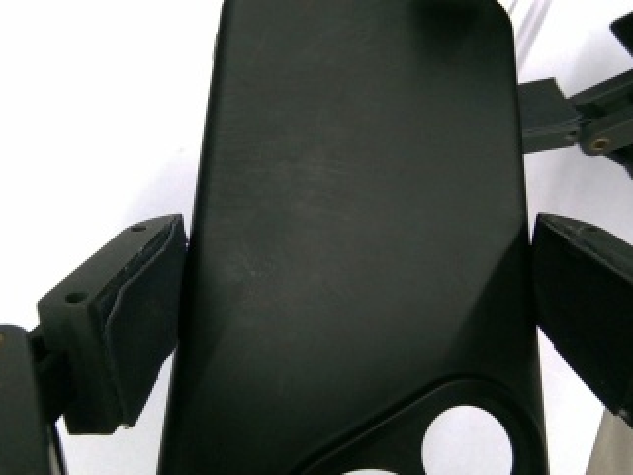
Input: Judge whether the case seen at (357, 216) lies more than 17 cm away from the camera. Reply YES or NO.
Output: NO.
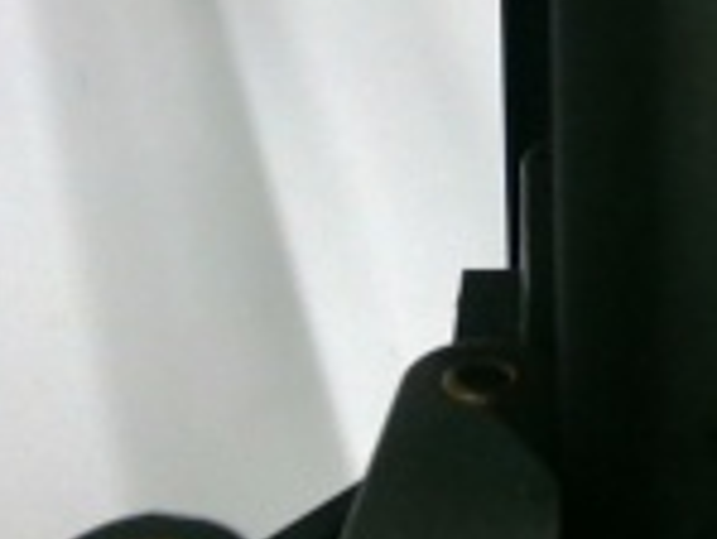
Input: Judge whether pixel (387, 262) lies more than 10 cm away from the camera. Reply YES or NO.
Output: YES.
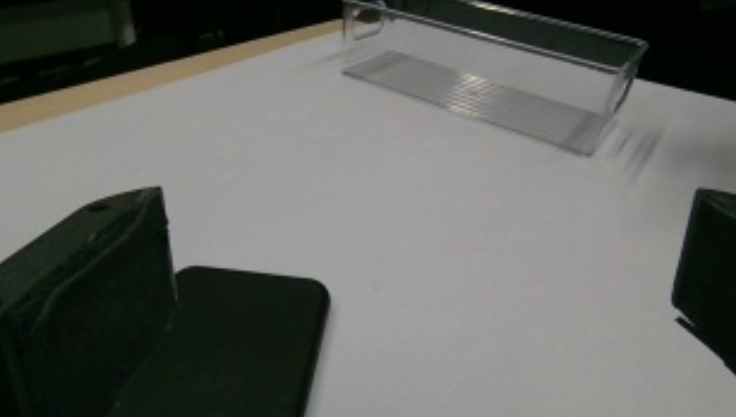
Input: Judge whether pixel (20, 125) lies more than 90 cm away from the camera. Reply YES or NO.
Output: NO.
